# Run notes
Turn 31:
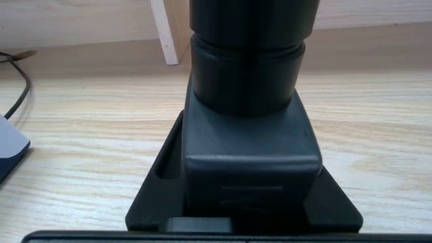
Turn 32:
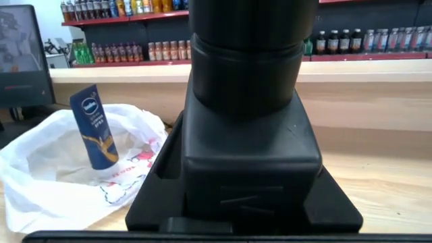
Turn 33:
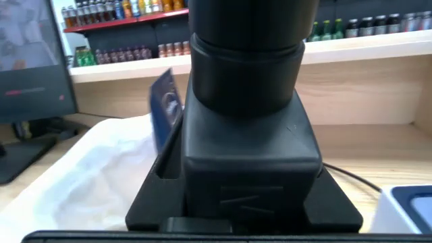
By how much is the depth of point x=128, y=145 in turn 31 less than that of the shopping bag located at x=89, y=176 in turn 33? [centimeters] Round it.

5 centimetres

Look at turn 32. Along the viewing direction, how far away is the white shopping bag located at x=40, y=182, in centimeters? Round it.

about 42 centimetres

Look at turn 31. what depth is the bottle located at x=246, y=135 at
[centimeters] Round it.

about 6 centimetres

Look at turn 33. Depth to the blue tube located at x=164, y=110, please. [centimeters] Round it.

about 20 centimetres

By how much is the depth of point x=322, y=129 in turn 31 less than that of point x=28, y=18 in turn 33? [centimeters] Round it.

24 centimetres

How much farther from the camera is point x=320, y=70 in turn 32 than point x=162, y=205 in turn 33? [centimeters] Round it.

44 centimetres

